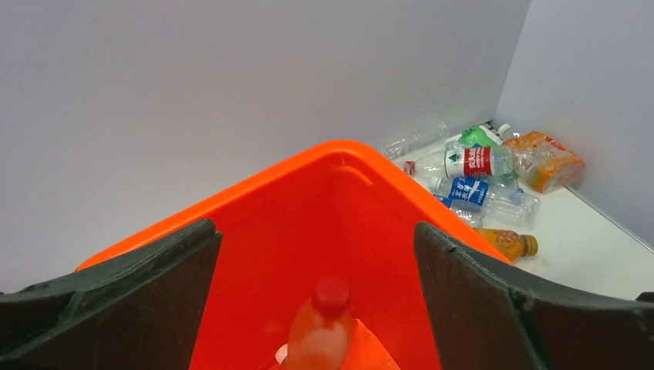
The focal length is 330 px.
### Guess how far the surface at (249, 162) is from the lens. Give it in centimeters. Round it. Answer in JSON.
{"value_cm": 68}

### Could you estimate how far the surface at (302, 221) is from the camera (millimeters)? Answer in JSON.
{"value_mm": 360}

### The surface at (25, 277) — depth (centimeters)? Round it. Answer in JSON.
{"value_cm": 65}

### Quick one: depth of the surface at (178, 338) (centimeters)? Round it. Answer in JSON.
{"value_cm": 11}

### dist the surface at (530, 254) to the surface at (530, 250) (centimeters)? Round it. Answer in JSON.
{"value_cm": 1}

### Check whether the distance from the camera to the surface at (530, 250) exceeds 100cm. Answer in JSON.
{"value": false}

